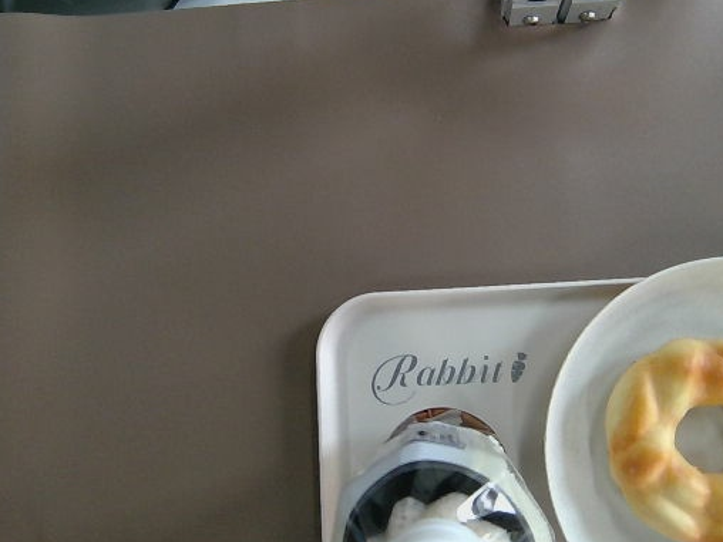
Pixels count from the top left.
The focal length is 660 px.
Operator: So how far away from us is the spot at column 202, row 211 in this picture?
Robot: 40.4 centimeters.
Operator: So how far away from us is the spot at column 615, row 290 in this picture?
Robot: 36.6 centimeters.
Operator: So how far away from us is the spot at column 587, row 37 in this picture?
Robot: 39.1 centimeters.
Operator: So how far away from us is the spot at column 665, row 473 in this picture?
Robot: 32.3 centimeters.
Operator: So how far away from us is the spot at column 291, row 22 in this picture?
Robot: 41.5 centimeters.
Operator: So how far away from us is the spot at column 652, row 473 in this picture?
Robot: 32.3 centimeters.
